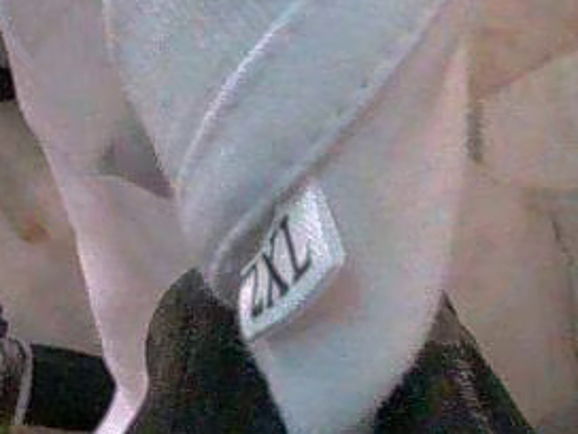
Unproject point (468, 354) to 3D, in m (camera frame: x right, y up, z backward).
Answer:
(0.014, -0.011, -0.068)

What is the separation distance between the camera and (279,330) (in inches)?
2.53

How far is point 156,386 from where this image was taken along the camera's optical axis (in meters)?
0.066

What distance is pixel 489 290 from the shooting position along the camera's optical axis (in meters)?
0.773

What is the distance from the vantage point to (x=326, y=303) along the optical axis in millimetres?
64

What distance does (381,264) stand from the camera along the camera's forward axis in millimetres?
64

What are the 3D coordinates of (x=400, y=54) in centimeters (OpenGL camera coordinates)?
(0.8, 1.1, -6.1)

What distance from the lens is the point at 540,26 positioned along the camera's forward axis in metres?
0.835

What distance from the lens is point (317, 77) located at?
0.061 meters

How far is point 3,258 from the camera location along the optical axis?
2.419 feet

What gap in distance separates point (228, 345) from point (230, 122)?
17 millimetres

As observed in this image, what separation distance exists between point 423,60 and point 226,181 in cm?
1.7

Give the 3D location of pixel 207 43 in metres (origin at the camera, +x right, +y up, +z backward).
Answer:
(-0.006, 0.013, -0.065)

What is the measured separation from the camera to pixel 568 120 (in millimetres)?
810
